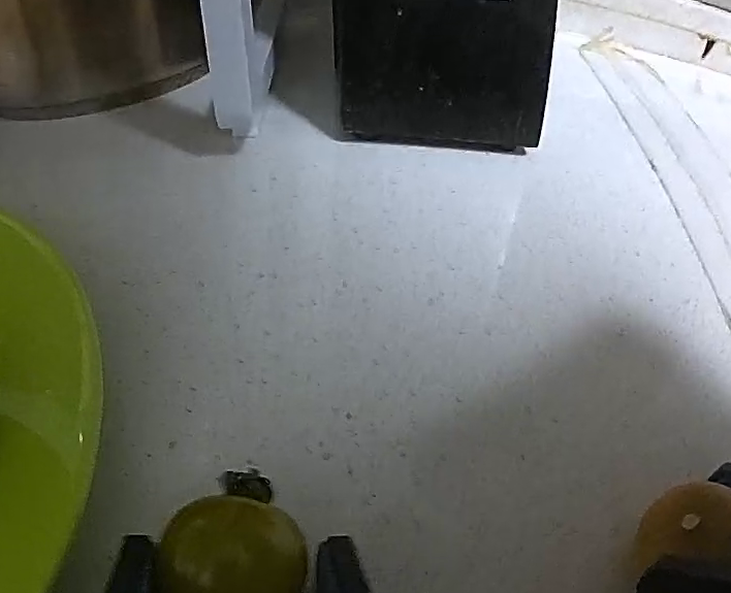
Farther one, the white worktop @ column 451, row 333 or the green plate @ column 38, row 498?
Between the green plate @ column 38, row 498 and the white worktop @ column 451, row 333, the one that lies farther from the camera is the white worktop.
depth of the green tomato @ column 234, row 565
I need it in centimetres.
The z-distance from the camera to the green tomato @ column 234, row 565 is 9.8 cm.
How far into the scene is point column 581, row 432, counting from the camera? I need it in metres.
Point column 581, row 432 has a depth from the camera of 0.153 m.
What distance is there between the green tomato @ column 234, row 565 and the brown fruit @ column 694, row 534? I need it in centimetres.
Taking depth into account, the green tomato @ column 234, row 565 and the brown fruit @ column 694, row 534 are 9.0 cm apart.
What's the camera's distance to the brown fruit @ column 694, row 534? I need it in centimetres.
The brown fruit @ column 694, row 534 lies at roughly 11.0 cm from the camera.
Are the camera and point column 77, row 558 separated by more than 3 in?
yes
